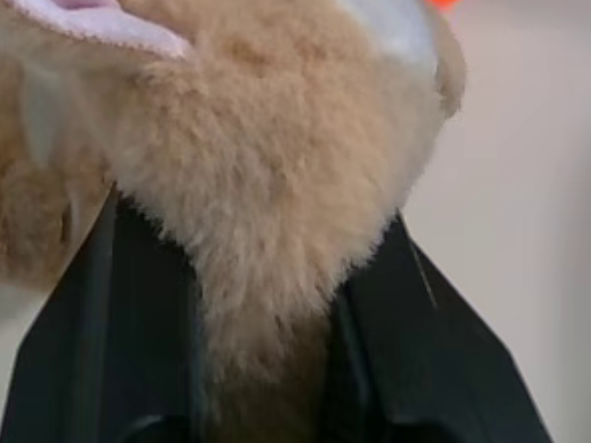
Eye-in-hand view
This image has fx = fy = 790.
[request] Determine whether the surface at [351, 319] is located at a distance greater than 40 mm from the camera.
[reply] yes
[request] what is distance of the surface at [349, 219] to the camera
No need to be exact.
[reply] Roughly 69 mm.
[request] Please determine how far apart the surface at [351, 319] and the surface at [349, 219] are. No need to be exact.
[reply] My estimate is 9 mm.
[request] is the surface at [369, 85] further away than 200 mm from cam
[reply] no
